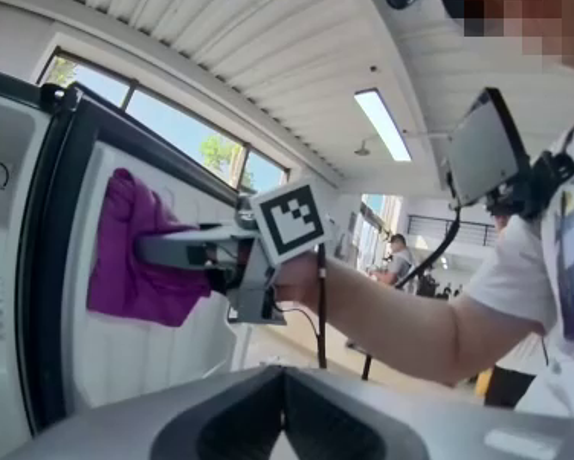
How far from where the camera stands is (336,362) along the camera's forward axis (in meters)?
0.758

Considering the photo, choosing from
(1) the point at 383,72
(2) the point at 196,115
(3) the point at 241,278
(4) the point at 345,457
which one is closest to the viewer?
(4) the point at 345,457

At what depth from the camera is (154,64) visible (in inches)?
70.27

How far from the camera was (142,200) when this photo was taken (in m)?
0.199

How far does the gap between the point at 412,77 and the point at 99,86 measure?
272.8cm

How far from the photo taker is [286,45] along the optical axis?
64.37 inches

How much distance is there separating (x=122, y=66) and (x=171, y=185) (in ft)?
8.092

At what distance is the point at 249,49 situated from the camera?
68.55 inches

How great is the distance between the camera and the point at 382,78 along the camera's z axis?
1.742m

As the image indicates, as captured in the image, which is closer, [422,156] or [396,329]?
[396,329]

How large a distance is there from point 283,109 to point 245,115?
444mm

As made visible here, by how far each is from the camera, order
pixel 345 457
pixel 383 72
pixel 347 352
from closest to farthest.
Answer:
1. pixel 345 457
2. pixel 347 352
3. pixel 383 72

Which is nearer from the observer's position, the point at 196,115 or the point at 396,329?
the point at 396,329

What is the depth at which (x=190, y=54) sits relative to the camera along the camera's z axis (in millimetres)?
1845

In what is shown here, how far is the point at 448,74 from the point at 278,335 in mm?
2159

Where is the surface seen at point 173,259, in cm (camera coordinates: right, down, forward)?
(-10.8, 2.6, 20.4)

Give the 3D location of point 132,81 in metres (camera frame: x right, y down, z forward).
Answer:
(-1.509, -1.525, 1.864)

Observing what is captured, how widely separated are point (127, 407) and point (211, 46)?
2462 millimetres

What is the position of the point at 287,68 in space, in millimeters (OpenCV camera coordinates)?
(18, -1465, 1902)

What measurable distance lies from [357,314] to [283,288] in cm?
9.6

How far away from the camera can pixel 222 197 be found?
0.372 metres

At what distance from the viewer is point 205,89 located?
2128mm

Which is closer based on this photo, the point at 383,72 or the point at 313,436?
the point at 313,436
